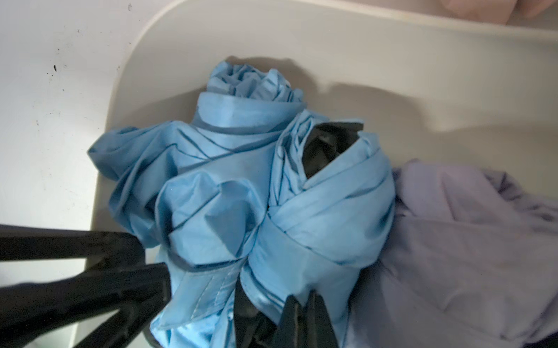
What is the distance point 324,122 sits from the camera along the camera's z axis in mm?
90

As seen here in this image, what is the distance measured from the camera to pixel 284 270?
85mm

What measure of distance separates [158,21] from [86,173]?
19.8 centimetres

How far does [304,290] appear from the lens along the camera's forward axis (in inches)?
3.24

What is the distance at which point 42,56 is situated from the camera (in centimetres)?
25.1

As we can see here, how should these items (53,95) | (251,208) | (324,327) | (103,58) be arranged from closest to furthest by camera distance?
(324,327) < (251,208) < (103,58) < (53,95)

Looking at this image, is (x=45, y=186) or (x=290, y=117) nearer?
(x=290, y=117)

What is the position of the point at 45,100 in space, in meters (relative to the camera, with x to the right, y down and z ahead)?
(-0.224, -0.067, 0.251)

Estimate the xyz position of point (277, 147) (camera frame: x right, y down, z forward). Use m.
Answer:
(0.000, -0.009, 0.092)

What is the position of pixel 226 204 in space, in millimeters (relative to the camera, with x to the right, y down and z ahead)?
(-18, 10, 88)

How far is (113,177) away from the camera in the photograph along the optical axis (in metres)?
0.104

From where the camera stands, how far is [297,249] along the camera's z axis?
3.26 inches

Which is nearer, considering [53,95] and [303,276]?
[303,276]

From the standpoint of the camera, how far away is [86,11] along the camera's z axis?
0.734 ft

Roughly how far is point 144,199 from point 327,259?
0.073 meters

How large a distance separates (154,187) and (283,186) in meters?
0.051

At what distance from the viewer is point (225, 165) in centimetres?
8.9

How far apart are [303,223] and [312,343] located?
33mm

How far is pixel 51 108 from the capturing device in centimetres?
24.9

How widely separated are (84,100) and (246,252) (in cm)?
23.0

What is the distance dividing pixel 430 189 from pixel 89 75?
0.278 meters

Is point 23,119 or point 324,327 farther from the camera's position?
point 23,119

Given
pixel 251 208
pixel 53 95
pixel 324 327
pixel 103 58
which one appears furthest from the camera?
pixel 53 95
